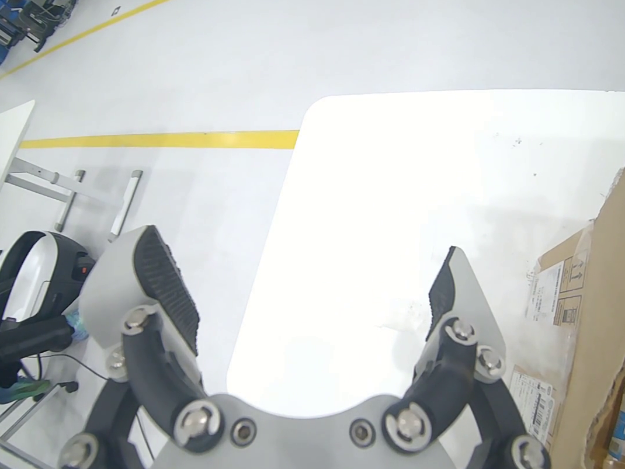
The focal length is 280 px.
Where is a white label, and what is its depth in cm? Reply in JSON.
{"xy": [545, 285], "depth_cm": 30.4}
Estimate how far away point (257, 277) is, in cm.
50.5
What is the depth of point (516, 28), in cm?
107.6
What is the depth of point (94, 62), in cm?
256.1
